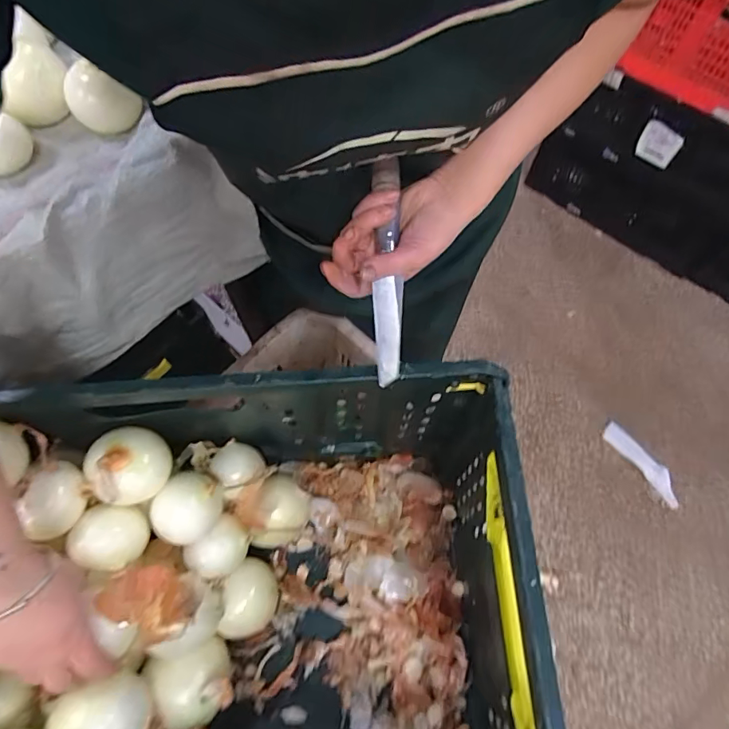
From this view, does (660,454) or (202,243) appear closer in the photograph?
(202,243)

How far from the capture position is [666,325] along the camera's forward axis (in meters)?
1.396

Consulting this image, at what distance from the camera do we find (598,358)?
52.45 inches

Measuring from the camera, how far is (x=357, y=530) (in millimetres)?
598

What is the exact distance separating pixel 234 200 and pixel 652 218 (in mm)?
1327

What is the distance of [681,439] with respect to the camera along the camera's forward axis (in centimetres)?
124.2

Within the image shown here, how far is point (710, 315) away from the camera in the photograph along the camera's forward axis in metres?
1.412

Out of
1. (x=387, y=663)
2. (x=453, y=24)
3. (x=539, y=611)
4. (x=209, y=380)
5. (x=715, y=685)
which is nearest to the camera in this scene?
(x=453, y=24)

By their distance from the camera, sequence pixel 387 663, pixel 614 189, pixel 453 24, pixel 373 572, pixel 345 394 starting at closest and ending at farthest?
pixel 453 24 < pixel 345 394 < pixel 387 663 < pixel 373 572 < pixel 614 189

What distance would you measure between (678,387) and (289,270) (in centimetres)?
121.3

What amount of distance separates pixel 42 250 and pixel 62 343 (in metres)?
0.114

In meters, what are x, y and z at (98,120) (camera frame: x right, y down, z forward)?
(-0.293, -0.270, 0.517)

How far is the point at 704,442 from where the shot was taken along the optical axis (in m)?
1.250

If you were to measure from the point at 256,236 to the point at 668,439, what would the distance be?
1191mm

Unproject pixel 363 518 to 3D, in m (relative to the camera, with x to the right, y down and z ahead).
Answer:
(-0.002, 0.198, 0.602)

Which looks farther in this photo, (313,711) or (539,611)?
(313,711)

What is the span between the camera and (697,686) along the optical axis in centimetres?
105.1

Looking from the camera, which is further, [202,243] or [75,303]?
[202,243]

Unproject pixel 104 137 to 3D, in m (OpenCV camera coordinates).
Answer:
(-0.296, -0.259, 0.534)

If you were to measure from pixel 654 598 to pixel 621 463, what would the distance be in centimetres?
31.6

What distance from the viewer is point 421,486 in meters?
0.608

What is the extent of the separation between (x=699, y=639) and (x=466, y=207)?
4.056 feet

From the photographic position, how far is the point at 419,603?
1.808 feet
